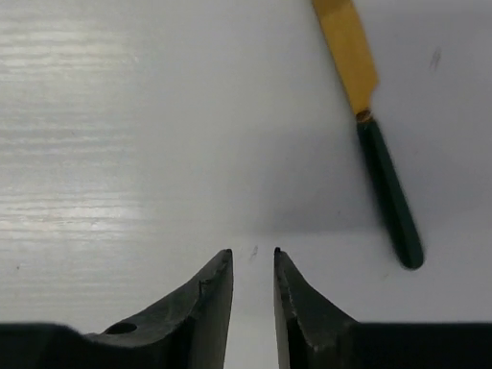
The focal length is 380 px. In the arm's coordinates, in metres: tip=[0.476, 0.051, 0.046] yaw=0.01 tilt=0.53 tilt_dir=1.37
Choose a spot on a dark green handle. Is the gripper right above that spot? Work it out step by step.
Dark green handle: pixel (390, 197)
Spot straight below the gripper: (246, 229)
Gap right in the picture ~ 0.067 m
Gap up in the picture ~ 0.014 m
Picture right, in the arm's axes = (cos(yaw), sin(yaw)) = (cos(0.01), sin(0.01)) = (1.000, 0.010)
Picture up, in the arm's axes = (-sin(yaw), cos(yaw)) = (-0.010, 1.000)
Move = gap right * picture right + gap up * picture up = 0.067 * (1.000, 0.010) + 0.014 * (-0.010, 1.000) = (0.067, 0.015) m
Goal = tip + move = (0.476, 0.051) + (0.067, 0.015) = (0.543, 0.066) m
Length of the move = sqrt(0.067**2 + 0.015**2) = 0.069 m
Lined up (within 0.02 m)? 0.069 >= 0.02, so no
